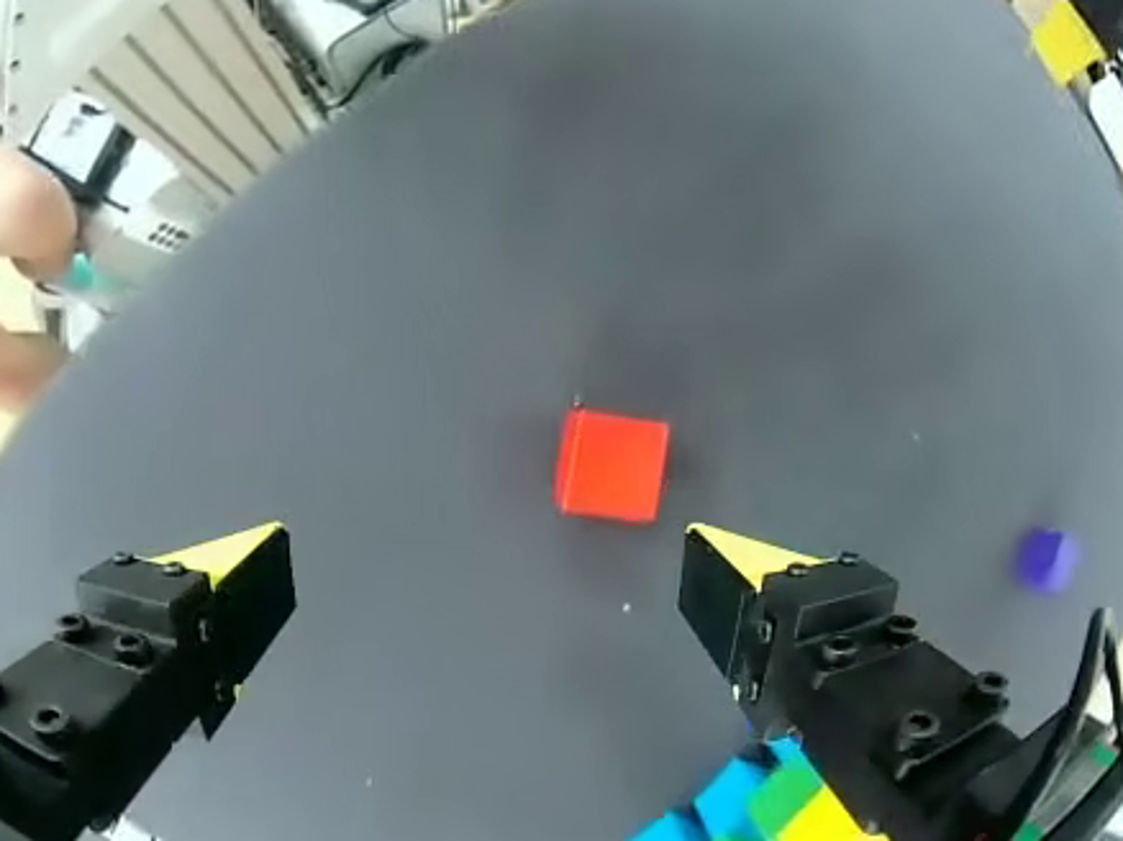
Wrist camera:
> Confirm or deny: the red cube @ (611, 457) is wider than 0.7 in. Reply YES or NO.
YES
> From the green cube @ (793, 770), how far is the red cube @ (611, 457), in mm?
167 mm
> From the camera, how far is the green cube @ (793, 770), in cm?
15 cm
